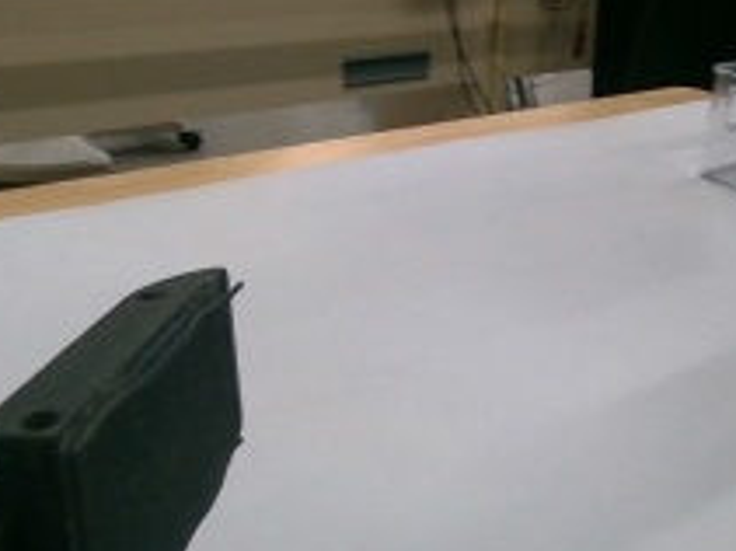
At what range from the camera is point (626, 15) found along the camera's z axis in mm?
1468

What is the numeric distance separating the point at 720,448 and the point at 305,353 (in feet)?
0.535

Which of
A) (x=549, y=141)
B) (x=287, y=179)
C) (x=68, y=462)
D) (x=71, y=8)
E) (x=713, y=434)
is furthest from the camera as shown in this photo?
(x=71, y=8)

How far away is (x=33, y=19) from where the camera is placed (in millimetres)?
1334

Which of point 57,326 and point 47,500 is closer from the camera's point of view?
point 47,500

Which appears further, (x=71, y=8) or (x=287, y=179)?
(x=71, y=8)

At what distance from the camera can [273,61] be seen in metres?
1.547

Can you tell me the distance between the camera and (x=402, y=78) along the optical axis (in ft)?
5.532

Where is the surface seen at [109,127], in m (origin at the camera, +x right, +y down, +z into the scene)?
(-0.473, -0.277, 1.475)

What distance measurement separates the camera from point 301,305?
0.347 meters

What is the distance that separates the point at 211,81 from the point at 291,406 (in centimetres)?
132.6

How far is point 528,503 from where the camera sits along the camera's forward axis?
0.780ft

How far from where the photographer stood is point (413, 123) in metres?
1.752

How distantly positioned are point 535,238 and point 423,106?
1398mm

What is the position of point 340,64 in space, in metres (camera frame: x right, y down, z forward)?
(-0.054, -0.445, 1.609)

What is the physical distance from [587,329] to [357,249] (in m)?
0.128

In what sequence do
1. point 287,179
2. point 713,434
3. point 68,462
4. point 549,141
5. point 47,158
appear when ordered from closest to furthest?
1. point 68,462
2. point 713,434
3. point 287,179
4. point 549,141
5. point 47,158

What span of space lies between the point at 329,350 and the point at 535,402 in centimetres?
8.7

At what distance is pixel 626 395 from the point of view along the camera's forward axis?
0.283 m

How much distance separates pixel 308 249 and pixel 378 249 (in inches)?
1.40

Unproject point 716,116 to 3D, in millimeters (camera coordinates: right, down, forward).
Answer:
(220, -101, 453)

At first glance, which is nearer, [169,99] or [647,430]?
[647,430]

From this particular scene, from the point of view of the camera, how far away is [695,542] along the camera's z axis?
8.70 inches
